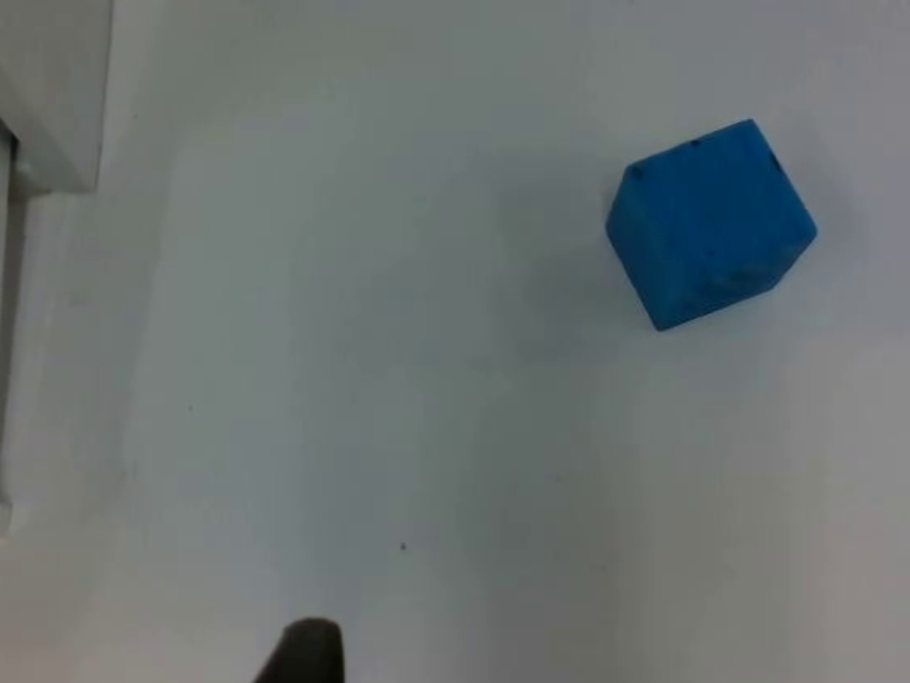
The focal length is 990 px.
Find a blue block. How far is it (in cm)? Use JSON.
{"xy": [711, 223], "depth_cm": 34.6}
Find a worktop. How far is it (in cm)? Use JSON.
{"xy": [435, 409], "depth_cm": 38.7}
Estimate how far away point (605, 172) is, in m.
0.41
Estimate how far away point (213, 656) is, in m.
0.36
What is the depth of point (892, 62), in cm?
41.8
